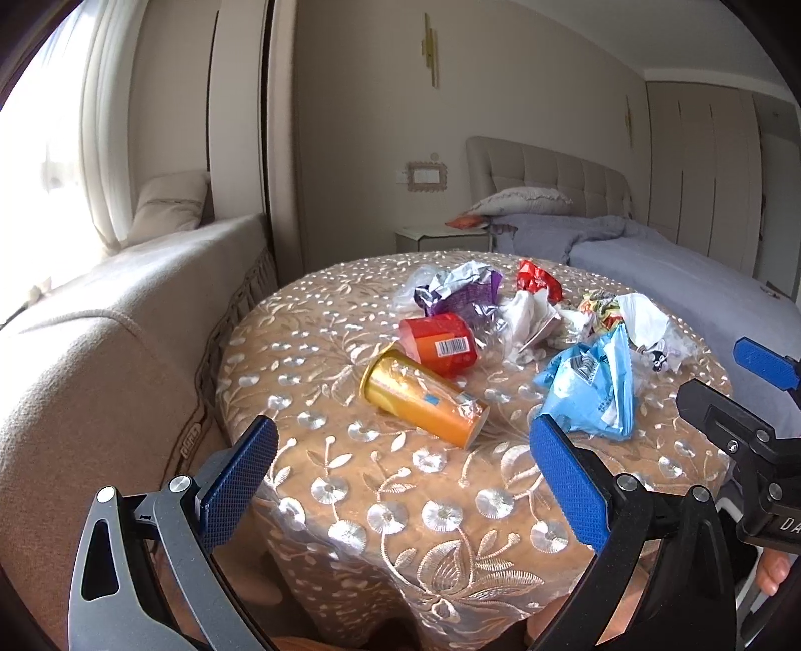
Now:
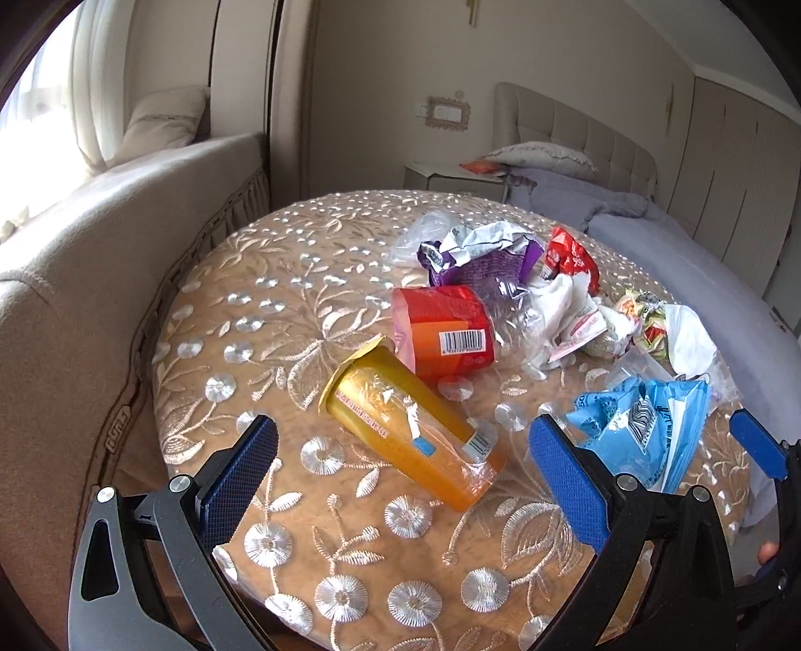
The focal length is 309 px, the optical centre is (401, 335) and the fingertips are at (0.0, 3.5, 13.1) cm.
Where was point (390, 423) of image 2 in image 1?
[409, 390]
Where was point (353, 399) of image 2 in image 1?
[382, 380]
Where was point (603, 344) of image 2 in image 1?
[568, 338]
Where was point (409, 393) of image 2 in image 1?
[417, 368]
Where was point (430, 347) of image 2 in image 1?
[429, 352]
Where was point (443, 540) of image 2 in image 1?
[457, 471]
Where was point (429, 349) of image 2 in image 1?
[429, 353]
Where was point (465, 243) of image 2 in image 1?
[446, 282]
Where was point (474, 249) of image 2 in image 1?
[452, 285]
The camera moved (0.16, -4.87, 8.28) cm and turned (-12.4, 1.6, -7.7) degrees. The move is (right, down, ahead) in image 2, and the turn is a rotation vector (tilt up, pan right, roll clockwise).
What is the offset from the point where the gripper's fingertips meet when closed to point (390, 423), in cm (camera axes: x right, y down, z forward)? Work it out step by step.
Same point in image 1: (409, 390)
Lens distortion: small
Corrected for the turn = (409, 390) rotated by (12.4, -1.6, 7.7) degrees = (397, 323)
Shift in y = 323 - 423 = -100 px
Pixels from centre = 323 - 335 = -12 px
Depth = (focal length × move down - pixels from centre × move ahead) / shift = (309 × (-4.87) - (-12) × 8.28) / (-100) = (-1504.83 - (-99.36)) / (-100) = -1405.47 / (-100) = 14.1 cm
Right of the camera = (x - centre x) × depth / focal length = (390 - 401) × 14.1 / 309 = -0.5 cm
Down from the camera = (y - centre y) × depth / focal length = (423 - 335) × 14.1 / 309 = 4.0 cm
From the fingertips = (right, down, depth) - fingertips = (-0.5, 4.0, 14.1) - (0.0, 3.5, 13.1) = (-0.5, 0.5, 1.0) cm
If I closed now, would that point be between the fingertips? maybe
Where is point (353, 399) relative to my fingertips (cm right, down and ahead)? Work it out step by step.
Same point in image 1: (382, 380)
Lens distortion: small
Corrected for the turn = (382, 380) rotated by (12.4, -1.6, 7.7) degrees = (372, 309)
Shift in y = 309 - 399 = -90 px
Pixels from centre = 309 - 335 = -26 px
Depth = (focal length × move down - pixels from centre × move ahead) / shift = (309 × (-4.87) - (-26) × 8.28) / (-90) = (-1504.83 - (-215.28)) / (-90) = -1289.55 / (-90) = 14.3 cm
Right of the camera = (x - centre x) × depth / focal length = (353 - 401) × 14.3 / 309 = -2.2 cm
Down from the camera = (y - centre y) × depth / focal length = (399 - 335) × 14.3 / 309 = 3.0 cm
From the fingertips = (right, down, depth) - fingertips = (-2.2, 3.0, 14.3) - (0.0, 3.5, 13.1) = (-2.2, -0.5, 1.2) cm
If I closed now, would that point be between the fingertips? maybe
